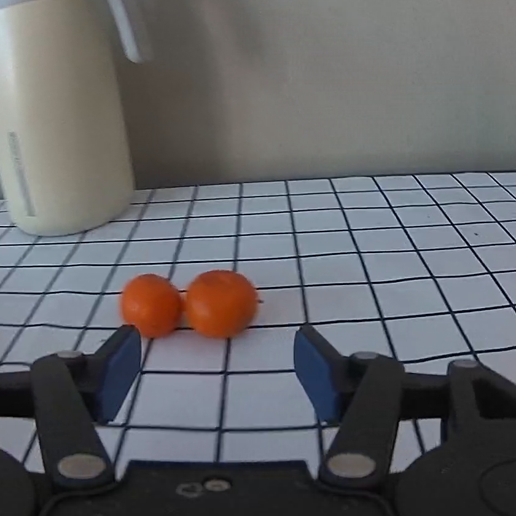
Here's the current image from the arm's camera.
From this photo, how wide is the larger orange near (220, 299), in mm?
42 millimeters
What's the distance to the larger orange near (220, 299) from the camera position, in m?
0.257 meters
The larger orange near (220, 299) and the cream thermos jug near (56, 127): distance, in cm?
22.5 centimeters
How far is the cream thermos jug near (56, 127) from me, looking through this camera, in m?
0.376 meters
